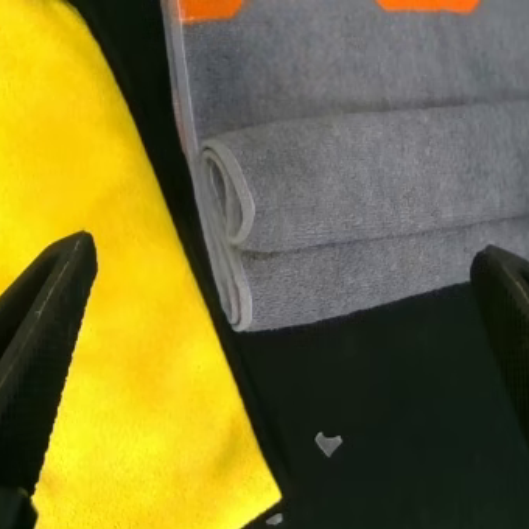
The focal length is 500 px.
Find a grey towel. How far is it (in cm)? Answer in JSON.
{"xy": [346, 178], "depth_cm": 23.1}
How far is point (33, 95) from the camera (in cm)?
22.2
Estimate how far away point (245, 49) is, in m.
0.249
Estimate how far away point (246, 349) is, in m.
0.256
